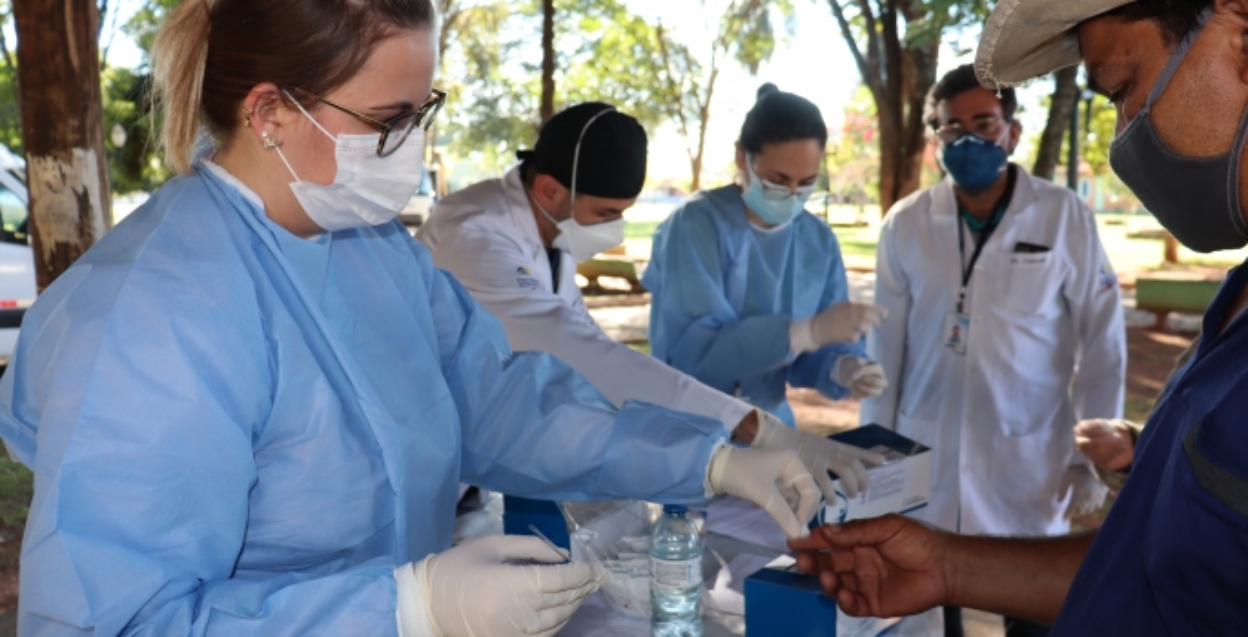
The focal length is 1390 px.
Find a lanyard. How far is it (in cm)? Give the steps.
Location: (982, 235)
Endpoints: (959, 312), (1013, 168)
Size in the image = sqrt((1013 - 959)^2 + (312 - 168)^2) = 154 px
True size ≈ 26.4 cm
Depth = focal length * true size / size in the image = 1390 * 26.4 / 154 = 238.3 cm
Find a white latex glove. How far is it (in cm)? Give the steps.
Location: (818, 455)
Endpoints: (758, 424), (866, 479)
Size in the image = sqrt((866 - 758)^2 + (479 - 424)^2) = 121 px
True size ≈ 14.3 cm
Depth = focal length * true size / size in the image = 1390 * 14.3 / 121 = 164.3 cm
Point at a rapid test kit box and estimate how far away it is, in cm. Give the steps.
Location: (884, 477)
Endpoints: (822, 523), (920, 444)
Size in the image = sqrt((920 - 822)^2 + (523 - 444)^2) = 126 px
True size ≈ 15.3 cm
Depth = focal length * true size / size in the image = 1390 * 15.3 / 126 = 168.8 cm
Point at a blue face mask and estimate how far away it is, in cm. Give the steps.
Location: (773, 199)
Endpoints: (747, 186), (800, 212)
Size in the image = sqrt((800 - 747)^2 + (212 - 186)^2) = 59 px
True size ≈ 9.9 cm
Depth = focal length * true size / size in the image = 1390 * 9.9 / 59 = 233.2 cm
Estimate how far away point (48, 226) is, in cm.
275.6
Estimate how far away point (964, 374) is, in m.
2.377
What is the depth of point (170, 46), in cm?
140.3
